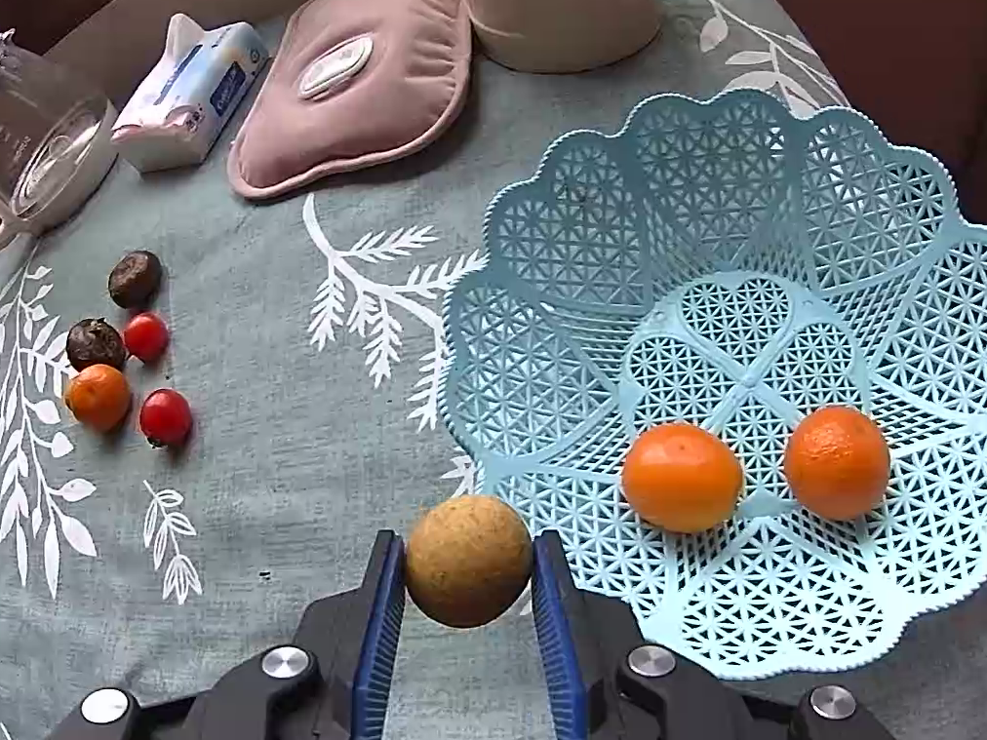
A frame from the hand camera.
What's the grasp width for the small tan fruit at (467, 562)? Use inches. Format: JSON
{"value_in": 1.0}
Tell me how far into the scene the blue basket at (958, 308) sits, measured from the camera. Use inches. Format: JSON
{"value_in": 6.6}
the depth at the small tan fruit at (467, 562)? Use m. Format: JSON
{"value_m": 0.112}
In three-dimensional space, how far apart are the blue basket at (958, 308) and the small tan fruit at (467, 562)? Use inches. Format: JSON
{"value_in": 8.1}
